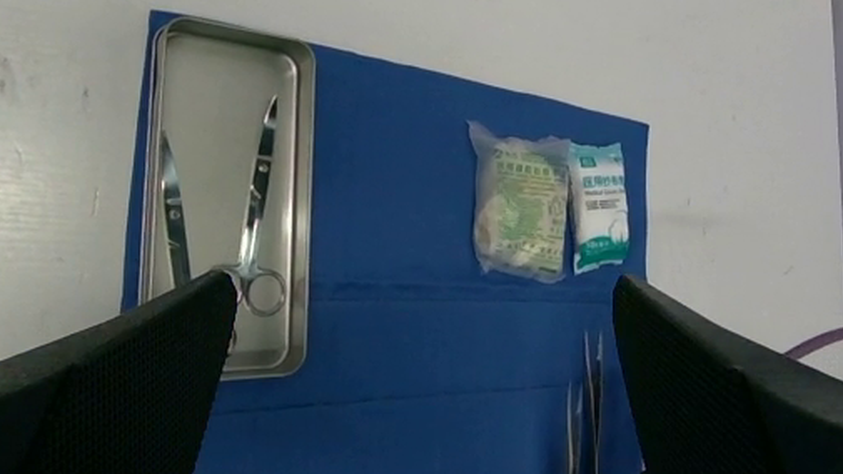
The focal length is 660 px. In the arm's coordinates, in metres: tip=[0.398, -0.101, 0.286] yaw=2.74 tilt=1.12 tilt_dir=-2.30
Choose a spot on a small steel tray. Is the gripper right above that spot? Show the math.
Small steel tray: at (217, 72)
Going straight down, the gripper lands at: (180, 291)
Offset right in the picture ≈ 0.013 m
Offset up in the picture ≈ 0.131 m
Picture right, in the arm's axes = (cos(yaw), sin(yaw)) = (cos(2.74), sin(2.74)) = (-0.920, 0.391)
Picture up, in the arm's axes = (-sin(yaw), cos(yaw)) = (-0.391, -0.920)
Move = offset right × picture right + offset up × picture up = 0.013 × (-0.920, 0.391) + 0.131 × (-0.391, -0.920) = (-0.063, -0.115) m
New position = tip + move = (0.398, -0.101) + (-0.063, -0.115) = (0.335, -0.216) m
Distance to move = √((-0.063)² + (-0.115)²) = 0.131 m
Lined up (within 0.02 m)? 0.131 ≥ 0.02, so no
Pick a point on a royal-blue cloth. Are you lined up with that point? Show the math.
Royal-blue cloth: at (399, 464)
Going straight down, the gripper lands at: (180, 291)
Offset right in the picture ≈ 0.148 m
Offset up in the picture ≈ -0.115 m
Picture right, in the arm's axes = (cos(yaw), sin(yaw)) = (cos(2.74), sin(2.74)) = (-0.920, 0.391)
Picture up, in the arm's axes = (-sin(yaw), cos(yaw)) = (-0.391, -0.920)
Move = offset right × picture right + offset up × picture up = 0.148 × (-0.920, 0.391) + (-0.115) × (-0.391, -0.920) = (-0.091, 0.164) m
New position = tip + move = (0.398, -0.101) + (-0.091, 0.164) = (0.307, 0.063) m
Distance to move = √((-0.091)² + 0.164²) = 0.188 m
Lined up (within 0.02 m)? 0.188 ≥ 0.02, so no
